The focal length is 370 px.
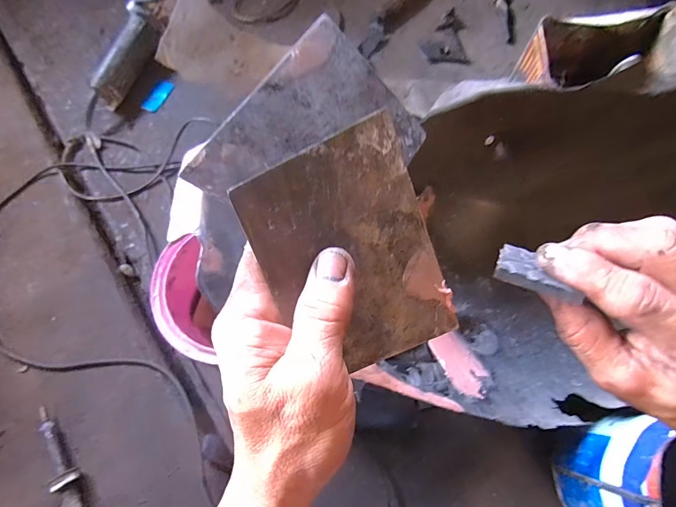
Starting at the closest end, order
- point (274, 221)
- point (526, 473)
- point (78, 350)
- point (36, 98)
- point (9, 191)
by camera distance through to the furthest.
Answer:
point (274, 221) → point (526, 473) → point (78, 350) → point (9, 191) → point (36, 98)

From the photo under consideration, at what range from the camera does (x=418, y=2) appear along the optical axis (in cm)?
74.0

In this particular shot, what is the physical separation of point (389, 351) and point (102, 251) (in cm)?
60.2

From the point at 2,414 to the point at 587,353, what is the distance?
71.1 centimetres

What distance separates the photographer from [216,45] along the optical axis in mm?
588

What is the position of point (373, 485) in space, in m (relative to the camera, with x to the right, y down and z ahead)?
(0.046, 0.298, 0.466)

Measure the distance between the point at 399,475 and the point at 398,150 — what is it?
45.0 cm

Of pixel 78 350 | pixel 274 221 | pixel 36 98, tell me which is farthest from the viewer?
pixel 36 98

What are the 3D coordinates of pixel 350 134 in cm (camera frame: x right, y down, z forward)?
(0.6, -5.6, 17.9)

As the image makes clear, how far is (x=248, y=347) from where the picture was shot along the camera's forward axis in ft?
0.491

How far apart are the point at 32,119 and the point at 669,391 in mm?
971

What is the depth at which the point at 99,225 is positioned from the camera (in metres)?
0.637

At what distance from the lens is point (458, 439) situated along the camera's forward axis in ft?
1.605

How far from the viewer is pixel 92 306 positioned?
0.590 metres

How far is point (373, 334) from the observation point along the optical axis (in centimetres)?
18.8

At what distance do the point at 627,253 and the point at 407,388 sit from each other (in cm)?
19.3

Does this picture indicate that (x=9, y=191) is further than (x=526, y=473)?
Yes

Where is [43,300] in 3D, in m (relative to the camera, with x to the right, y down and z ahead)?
(-0.457, 0.074, 0.584)

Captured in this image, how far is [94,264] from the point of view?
2.008 feet

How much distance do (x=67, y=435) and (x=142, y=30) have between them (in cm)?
69.0

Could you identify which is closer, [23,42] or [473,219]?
[473,219]

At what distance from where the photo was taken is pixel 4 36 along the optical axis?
2.593 feet

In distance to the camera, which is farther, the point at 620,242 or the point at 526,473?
the point at 526,473
